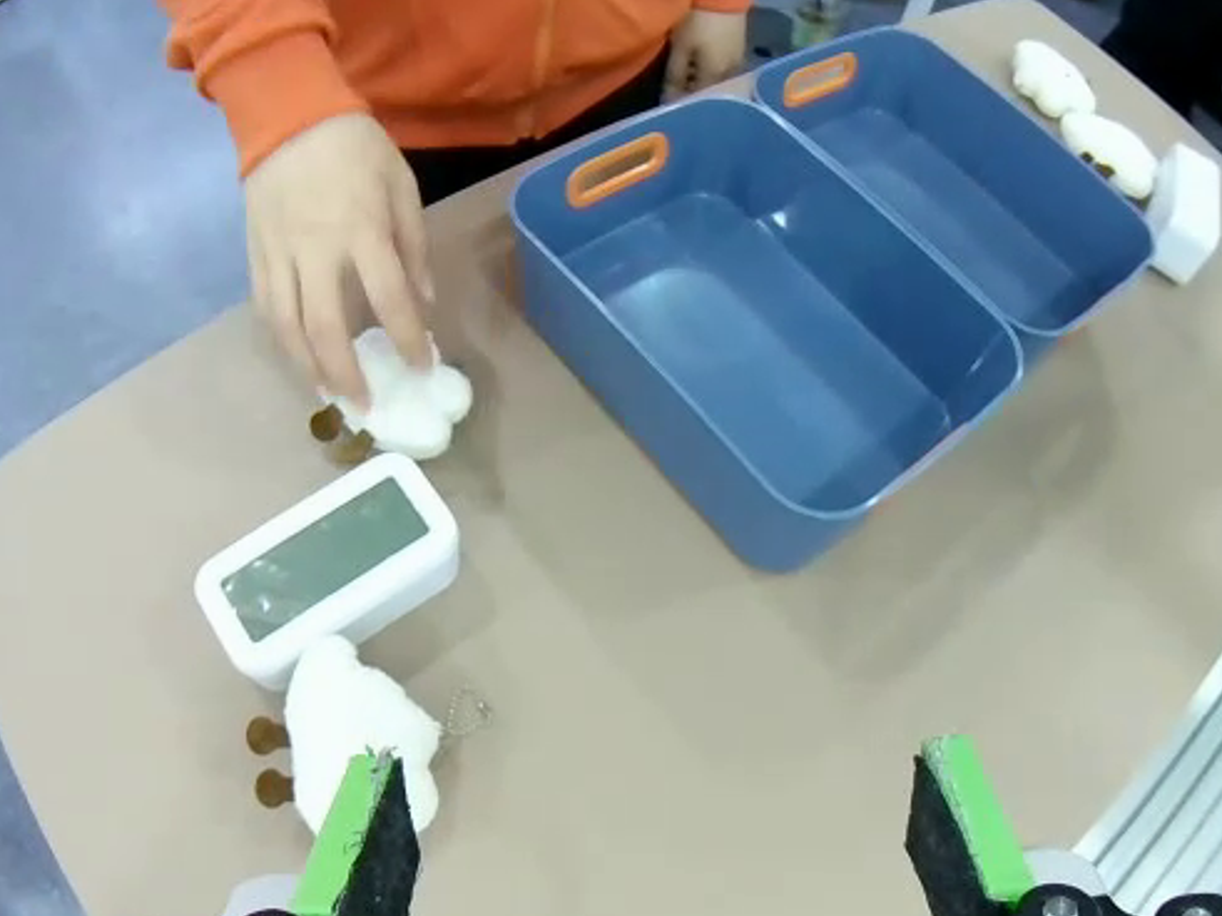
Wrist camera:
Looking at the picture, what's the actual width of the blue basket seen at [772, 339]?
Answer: Just about 28.9 centimetres.
